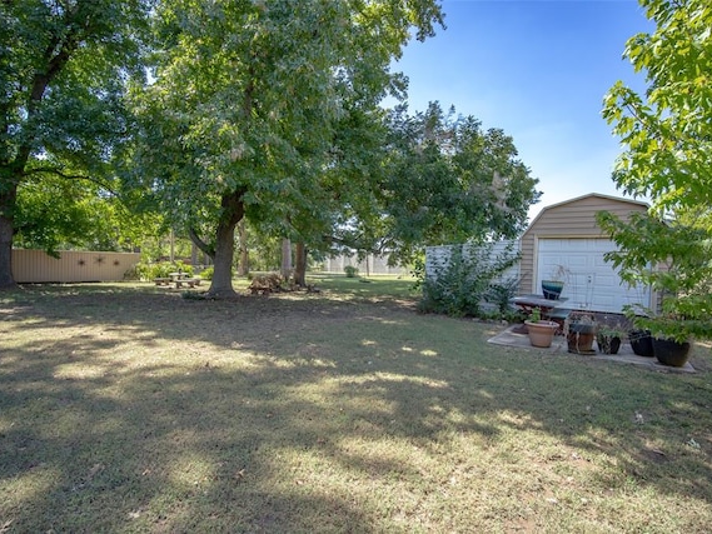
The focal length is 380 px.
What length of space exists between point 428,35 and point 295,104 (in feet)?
21.1

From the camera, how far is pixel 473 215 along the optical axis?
38.8ft

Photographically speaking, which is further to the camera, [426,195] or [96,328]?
[426,195]

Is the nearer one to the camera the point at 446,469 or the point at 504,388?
the point at 446,469

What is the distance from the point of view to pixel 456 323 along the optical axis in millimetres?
8190

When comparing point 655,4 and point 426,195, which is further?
point 426,195

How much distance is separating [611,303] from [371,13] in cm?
1101

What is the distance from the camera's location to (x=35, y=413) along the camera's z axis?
3.05m

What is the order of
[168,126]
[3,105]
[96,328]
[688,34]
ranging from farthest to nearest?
[3,105], [168,126], [96,328], [688,34]

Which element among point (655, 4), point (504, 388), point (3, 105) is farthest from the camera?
point (3, 105)

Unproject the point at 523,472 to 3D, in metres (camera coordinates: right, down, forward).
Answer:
(1.10, 1.35, 2.47)

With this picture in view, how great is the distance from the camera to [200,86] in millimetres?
9038

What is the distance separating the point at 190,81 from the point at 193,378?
7.63 meters

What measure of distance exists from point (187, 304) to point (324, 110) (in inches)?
235

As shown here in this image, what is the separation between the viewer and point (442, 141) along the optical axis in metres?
13.0

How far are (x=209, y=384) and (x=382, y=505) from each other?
243 cm

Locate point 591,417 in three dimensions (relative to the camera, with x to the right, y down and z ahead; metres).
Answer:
(2.12, 1.35, 3.39)

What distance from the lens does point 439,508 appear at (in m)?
2.09

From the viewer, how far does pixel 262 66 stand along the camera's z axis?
8725 mm

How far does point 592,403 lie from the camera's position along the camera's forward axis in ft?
12.2

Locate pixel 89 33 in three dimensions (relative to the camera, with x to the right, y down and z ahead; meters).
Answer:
(-7.81, -6.86, 11.00)

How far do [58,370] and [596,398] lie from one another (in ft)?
18.8

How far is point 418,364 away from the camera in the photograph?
486 cm
